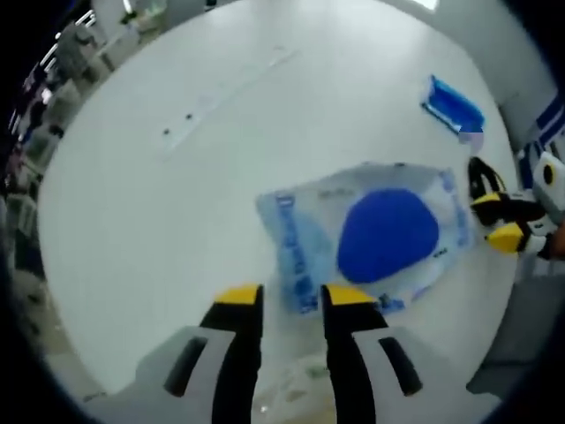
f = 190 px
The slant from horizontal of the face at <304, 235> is 25 deg.
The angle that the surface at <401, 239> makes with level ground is 2 deg.
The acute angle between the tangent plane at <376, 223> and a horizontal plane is 0 deg.
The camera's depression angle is 76 deg.
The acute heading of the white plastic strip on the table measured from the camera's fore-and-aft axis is 45 deg.
